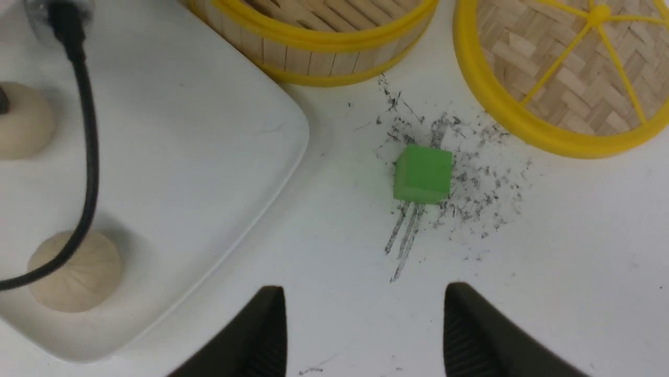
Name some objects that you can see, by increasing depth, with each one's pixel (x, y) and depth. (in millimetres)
beige dumpling: [93, 274], 292 mm
beige dumpling: [28, 125], 318 mm
bamboo steamer basket: [315, 43], 339 mm
green cube: [423, 175], 352 mm
white tray: [196, 143], 362 mm
woven bamboo steamer lid: [576, 78], 405 mm

